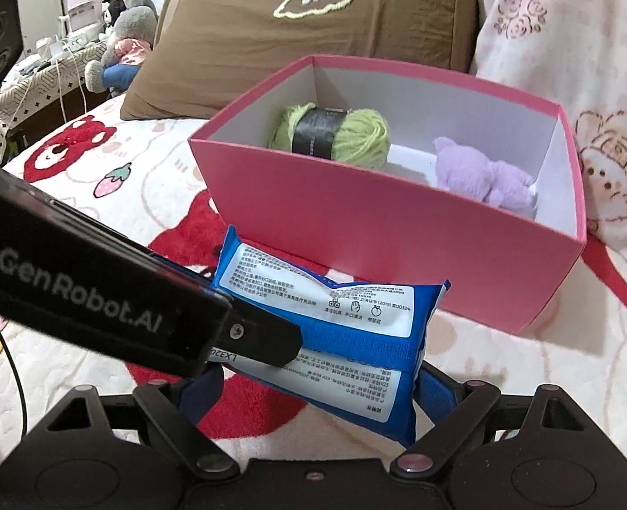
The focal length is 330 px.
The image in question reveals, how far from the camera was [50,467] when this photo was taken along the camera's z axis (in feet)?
0.132

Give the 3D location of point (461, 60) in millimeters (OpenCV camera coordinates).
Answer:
(167, -228, 316)

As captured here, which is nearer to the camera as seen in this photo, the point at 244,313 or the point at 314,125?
the point at 244,313

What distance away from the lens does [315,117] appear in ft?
0.981

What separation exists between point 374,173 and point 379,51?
23.9 cm

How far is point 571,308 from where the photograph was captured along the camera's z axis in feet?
0.712

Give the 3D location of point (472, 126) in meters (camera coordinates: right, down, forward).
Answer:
(0.162, -0.136, 0.305)

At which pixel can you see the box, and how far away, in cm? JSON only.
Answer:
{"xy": [383, 229], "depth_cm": 20.6}

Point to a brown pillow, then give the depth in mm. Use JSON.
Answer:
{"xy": [306, 33], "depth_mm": 364}

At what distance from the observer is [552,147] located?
0.255 metres

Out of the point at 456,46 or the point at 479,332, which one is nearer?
the point at 479,332

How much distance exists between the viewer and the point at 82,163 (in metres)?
0.465

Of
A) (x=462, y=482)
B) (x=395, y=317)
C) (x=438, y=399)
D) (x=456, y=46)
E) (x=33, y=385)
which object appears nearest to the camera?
(x=462, y=482)

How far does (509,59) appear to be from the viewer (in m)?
0.262

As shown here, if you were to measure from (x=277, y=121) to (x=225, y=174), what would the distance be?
11.3cm

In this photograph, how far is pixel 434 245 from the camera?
0.194 meters

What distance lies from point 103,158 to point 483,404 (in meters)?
0.586

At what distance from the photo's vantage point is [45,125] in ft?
2.842

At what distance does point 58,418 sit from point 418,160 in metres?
0.372
